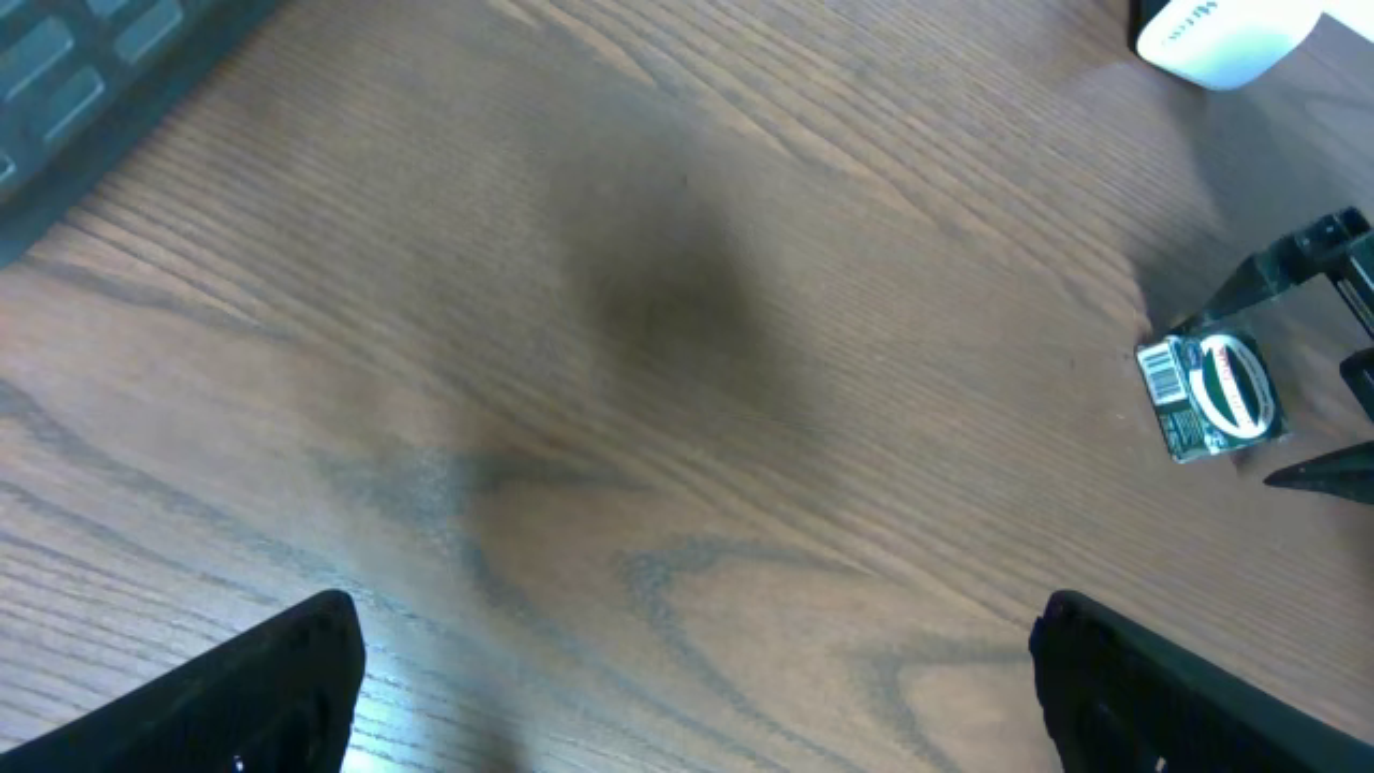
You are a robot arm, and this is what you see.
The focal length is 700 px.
Query: Is the green packet narrow enough for a parallel gripper with a 3.9cm stroke? True or false?
Result: false
Query: Does the green packet have to move left or right to be centred horizontally in the picture?
Result: left
Query: As the camera sees it, how much left or right, up or down, and forward or back does the green packet at (x=1218, y=411) need to travel to get to the white barcode label at (x=1156, y=361)? Answer in cm.
Result: left 2.3cm, up 2.6cm, forward 1.5cm
